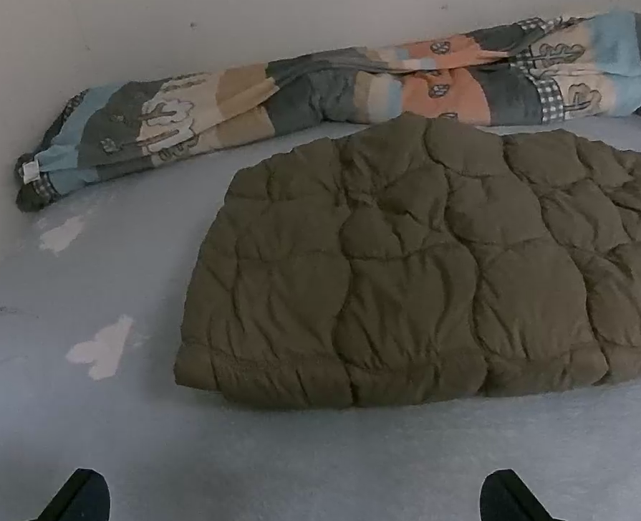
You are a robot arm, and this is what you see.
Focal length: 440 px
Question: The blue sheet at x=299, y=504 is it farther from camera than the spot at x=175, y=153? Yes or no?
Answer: no

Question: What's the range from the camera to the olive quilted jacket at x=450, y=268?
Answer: 31.8cm.

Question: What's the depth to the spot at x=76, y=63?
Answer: Estimated at 112.1cm.

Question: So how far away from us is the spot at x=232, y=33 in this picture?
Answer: 118.3cm.

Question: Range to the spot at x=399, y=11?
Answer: Maybe 113.3cm.

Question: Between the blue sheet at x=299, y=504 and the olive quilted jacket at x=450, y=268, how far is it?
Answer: I'd say 20.6cm.

